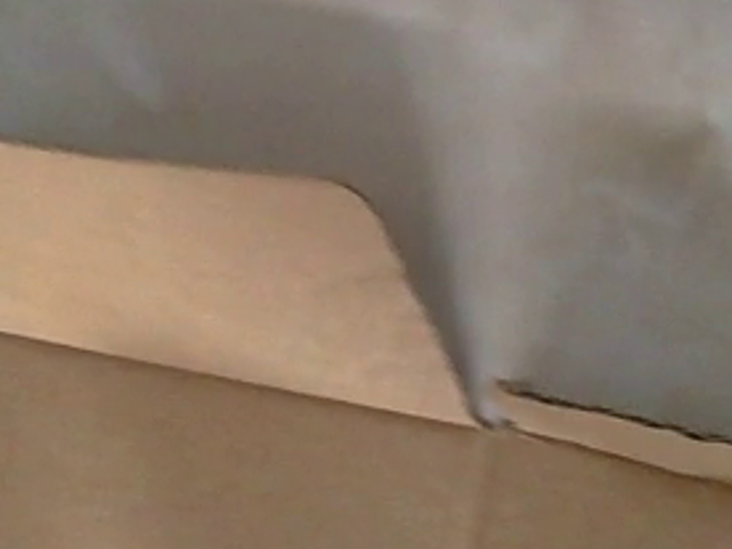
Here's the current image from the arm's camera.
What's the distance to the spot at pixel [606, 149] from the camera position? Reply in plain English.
In this image, the depth of the spot at pixel [606, 149] is roughly 151 millimetres.
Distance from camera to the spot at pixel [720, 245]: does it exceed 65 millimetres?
yes
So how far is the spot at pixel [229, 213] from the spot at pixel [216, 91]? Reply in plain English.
The direct distance between the spot at pixel [229, 213] and the spot at pixel [216, 91] works out to 21 millimetres.
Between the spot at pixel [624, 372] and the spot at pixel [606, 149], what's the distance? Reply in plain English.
The real-world distance between the spot at pixel [624, 372] and the spot at pixel [606, 149] is approximately 34 millimetres.
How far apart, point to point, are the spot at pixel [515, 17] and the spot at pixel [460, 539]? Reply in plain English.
The direct distance between the spot at pixel [515, 17] and the spot at pixel [460, 539] works out to 83 millimetres.
